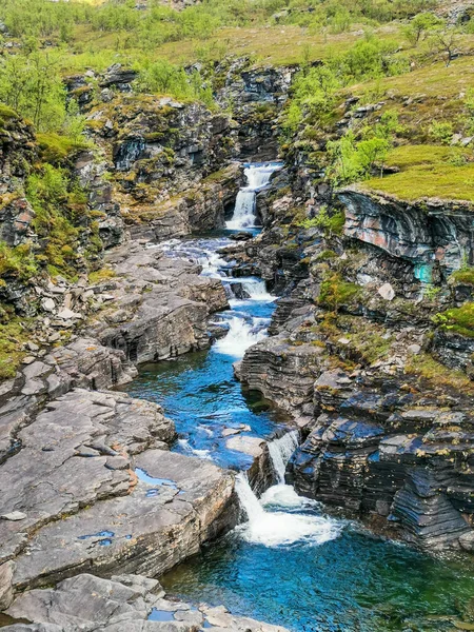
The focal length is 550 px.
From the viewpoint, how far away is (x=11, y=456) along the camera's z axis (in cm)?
2953

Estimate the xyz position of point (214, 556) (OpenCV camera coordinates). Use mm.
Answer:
(-1101, 11697, 26641)

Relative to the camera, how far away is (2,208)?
44.9 m

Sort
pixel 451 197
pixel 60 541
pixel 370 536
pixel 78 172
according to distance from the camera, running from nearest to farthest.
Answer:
pixel 60 541
pixel 370 536
pixel 451 197
pixel 78 172

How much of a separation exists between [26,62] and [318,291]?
61.5m

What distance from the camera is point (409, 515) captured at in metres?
27.7

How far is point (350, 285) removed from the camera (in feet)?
137

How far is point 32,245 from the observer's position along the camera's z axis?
154 ft

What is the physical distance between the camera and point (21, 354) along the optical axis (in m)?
40.8

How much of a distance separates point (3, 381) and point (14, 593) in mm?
18456

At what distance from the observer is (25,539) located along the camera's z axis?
930 inches

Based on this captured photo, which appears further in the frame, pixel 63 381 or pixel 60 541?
pixel 63 381

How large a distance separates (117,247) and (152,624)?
54.4 metres

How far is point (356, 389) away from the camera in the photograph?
1326 inches

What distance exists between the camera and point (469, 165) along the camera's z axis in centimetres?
4388

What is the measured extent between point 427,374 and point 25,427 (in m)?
23.8

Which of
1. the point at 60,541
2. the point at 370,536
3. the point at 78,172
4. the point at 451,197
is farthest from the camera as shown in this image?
the point at 78,172

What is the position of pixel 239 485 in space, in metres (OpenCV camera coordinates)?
(0.15, 9.43, 30.58)

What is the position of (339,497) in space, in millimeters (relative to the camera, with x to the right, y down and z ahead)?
(5705, 10094, 30453)

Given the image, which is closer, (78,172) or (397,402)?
(397,402)

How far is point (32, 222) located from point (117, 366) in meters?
15.1

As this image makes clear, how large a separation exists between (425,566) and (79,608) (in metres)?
15.6

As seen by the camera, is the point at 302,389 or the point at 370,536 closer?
the point at 370,536
